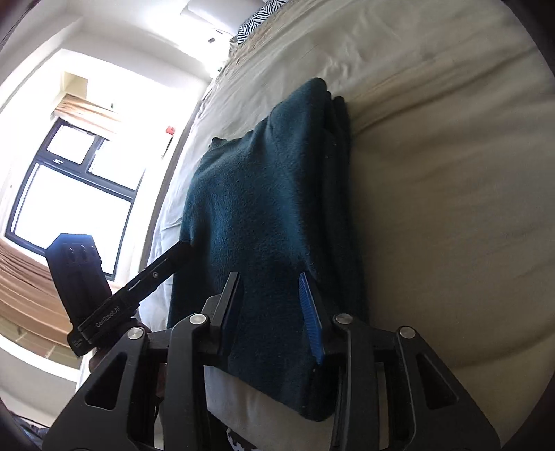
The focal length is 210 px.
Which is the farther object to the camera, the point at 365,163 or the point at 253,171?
the point at 253,171

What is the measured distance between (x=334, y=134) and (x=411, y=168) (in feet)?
0.211

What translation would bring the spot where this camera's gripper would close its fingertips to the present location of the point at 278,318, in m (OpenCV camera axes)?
(0.004, 0.023, 0.000)

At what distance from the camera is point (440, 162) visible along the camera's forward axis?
10.1 centimetres

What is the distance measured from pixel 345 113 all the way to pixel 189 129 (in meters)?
1.819

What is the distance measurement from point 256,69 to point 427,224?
1.893 feet

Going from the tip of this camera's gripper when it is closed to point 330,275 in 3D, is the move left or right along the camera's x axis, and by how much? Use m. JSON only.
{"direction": "right", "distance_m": 0.030}

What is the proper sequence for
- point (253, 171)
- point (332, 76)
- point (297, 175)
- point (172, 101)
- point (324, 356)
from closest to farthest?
point (324, 356), point (297, 175), point (253, 171), point (332, 76), point (172, 101)

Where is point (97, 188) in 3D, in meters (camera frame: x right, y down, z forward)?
(-1.933, -0.407, 1.787)

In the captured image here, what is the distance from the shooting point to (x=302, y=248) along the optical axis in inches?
4.68

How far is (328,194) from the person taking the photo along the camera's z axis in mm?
128

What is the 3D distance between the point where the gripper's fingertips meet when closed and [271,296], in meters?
0.013

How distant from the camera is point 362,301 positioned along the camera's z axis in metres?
0.110

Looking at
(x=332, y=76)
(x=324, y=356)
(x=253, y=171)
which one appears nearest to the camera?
(x=324, y=356)

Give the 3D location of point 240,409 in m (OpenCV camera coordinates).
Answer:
(-0.031, 0.184, 0.156)

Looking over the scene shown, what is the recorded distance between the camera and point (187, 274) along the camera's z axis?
205mm

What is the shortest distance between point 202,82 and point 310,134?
7.709 feet

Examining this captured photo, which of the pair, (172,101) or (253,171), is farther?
(172,101)

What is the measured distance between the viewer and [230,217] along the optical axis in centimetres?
18.3

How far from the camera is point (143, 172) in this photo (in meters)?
2.174

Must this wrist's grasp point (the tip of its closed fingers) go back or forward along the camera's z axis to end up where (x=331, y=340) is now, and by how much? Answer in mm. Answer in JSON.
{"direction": "back", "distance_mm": 60}

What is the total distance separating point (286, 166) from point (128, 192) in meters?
2.516

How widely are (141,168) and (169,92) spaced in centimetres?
97.9

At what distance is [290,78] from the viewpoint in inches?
11.46

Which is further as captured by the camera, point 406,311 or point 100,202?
point 100,202

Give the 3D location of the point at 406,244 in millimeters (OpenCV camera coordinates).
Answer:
(79, 11, 109)

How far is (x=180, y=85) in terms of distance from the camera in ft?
5.449
